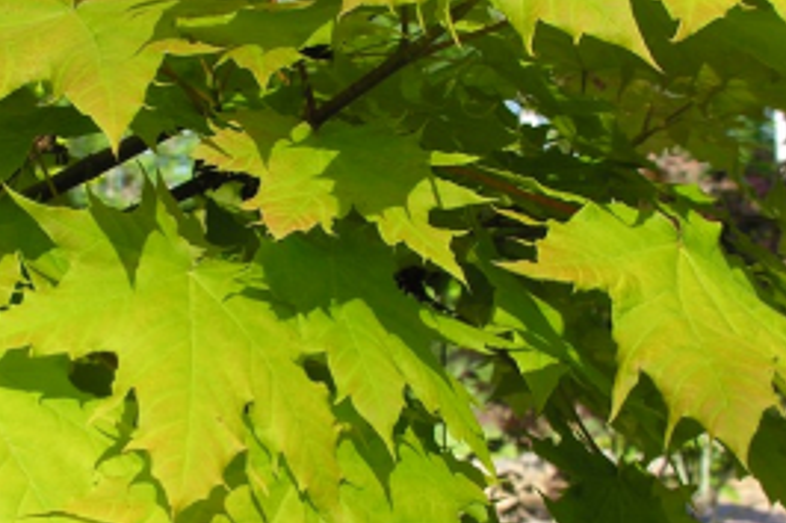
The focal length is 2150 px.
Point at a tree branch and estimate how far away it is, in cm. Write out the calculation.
Location: (311, 119)
Edge pixels: (28, 196), (500, 25)
Size in the image = √((500 - 28)² + (196 - 25)²) = 502 px
True size ≈ 19.5 cm
Distance = focal length × true size / size in the image = 2150 × 19.5 / 502 = 83.5 cm
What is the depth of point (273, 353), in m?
0.699
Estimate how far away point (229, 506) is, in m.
0.700
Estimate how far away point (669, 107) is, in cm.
89.6
